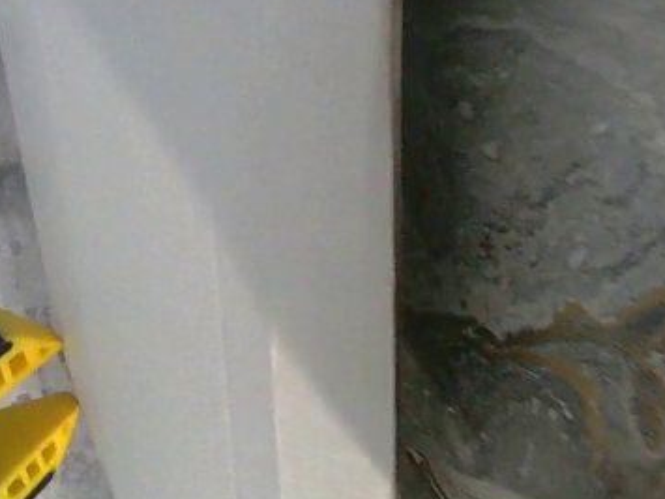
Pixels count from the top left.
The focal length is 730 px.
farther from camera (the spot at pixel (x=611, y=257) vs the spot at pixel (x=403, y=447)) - the spot at pixel (x=403, y=447)
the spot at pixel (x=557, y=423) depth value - 9.5 centimetres
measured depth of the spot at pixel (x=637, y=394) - 8.3 centimetres
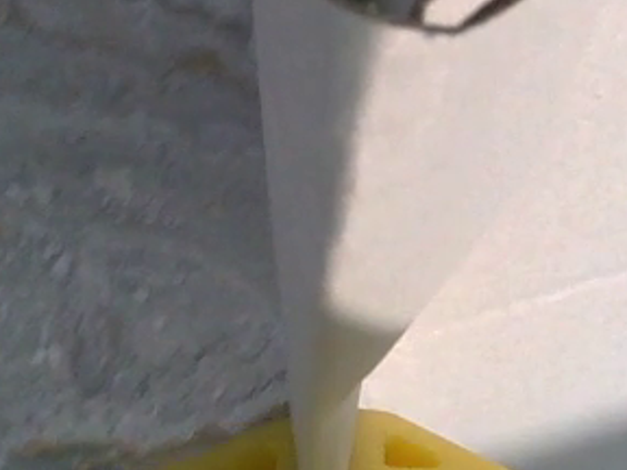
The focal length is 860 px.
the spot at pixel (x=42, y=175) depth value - 18.8 centimetres
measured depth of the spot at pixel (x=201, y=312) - 18.1 centimetres
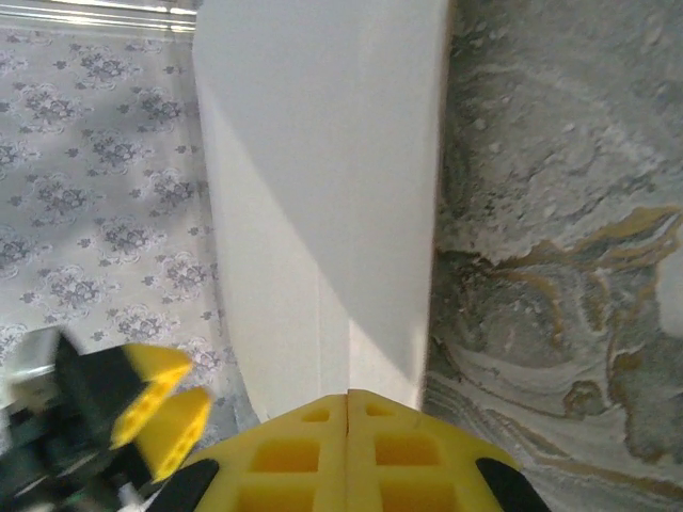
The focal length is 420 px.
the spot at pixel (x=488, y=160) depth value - 9.2 centimetres
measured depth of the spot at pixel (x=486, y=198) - 9.4 centimetres
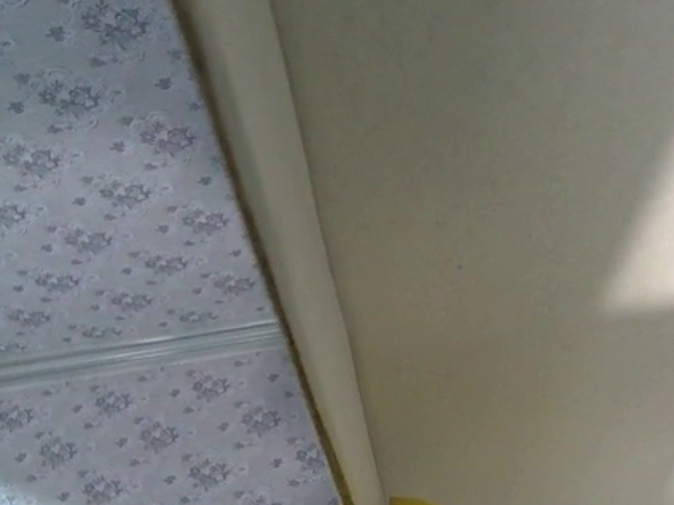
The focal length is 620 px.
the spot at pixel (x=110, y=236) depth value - 70.0 centimetres
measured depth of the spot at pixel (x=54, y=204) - 65.9 centimetres
